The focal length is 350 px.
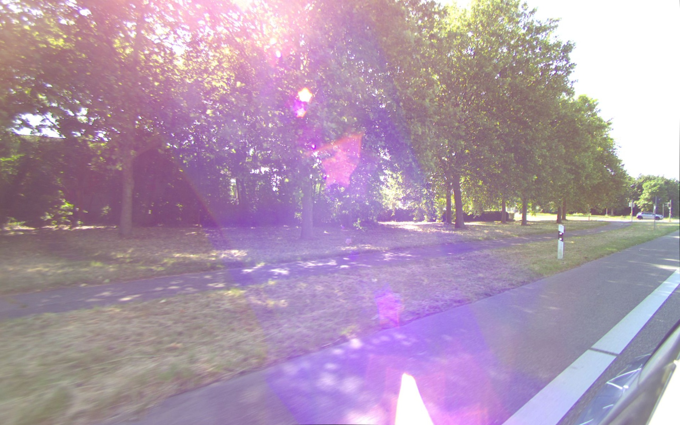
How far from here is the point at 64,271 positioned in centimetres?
847

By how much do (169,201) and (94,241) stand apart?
34.3ft

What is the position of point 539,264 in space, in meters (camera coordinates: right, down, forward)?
(5.25, 1.39, 9.03)

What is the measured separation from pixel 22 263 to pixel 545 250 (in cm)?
1649

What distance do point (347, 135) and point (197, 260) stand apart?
728 cm

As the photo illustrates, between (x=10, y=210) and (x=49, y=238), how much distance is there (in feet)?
36.6

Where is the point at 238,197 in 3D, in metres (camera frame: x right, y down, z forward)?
(-8.16, -0.87, 29.65)

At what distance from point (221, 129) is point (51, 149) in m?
14.3

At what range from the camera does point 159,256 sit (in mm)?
11476

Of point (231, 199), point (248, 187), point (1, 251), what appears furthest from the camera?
point (231, 199)

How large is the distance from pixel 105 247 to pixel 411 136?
42.4ft

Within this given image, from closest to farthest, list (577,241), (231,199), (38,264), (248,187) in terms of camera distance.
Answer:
(38,264)
(577,241)
(248,187)
(231,199)

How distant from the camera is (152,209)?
2598 cm

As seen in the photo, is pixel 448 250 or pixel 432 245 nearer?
pixel 448 250

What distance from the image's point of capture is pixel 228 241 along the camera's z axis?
1682 cm

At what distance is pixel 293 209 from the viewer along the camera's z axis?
102 feet

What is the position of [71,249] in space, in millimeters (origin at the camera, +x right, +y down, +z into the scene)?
(-10183, 1510, 13576)

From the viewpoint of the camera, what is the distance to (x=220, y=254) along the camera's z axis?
11832 mm

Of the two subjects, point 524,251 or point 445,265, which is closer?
point 445,265

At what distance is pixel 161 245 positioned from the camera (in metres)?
14.6

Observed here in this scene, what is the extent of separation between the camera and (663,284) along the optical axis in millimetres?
7103

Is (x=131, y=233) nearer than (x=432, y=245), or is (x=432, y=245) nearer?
(x=432, y=245)

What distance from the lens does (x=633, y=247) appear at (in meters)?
14.4
